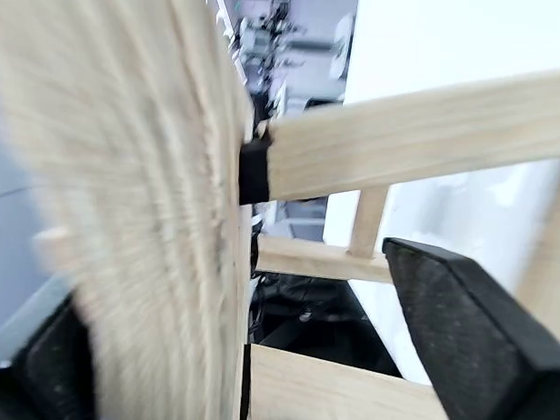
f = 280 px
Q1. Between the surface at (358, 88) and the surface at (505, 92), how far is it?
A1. 58.2 centimeters.

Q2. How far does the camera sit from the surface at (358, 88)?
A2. 62.2 centimeters.

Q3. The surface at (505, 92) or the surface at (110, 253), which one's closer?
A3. The surface at (110, 253).

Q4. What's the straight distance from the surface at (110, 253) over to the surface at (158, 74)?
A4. 4.6 centimeters.

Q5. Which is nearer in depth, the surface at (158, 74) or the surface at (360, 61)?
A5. The surface at (158, 74).

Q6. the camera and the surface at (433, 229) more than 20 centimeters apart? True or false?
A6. True.

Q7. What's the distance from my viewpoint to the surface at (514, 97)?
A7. 9.3 centimeters.

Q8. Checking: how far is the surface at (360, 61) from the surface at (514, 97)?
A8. 60.2 centimeters.

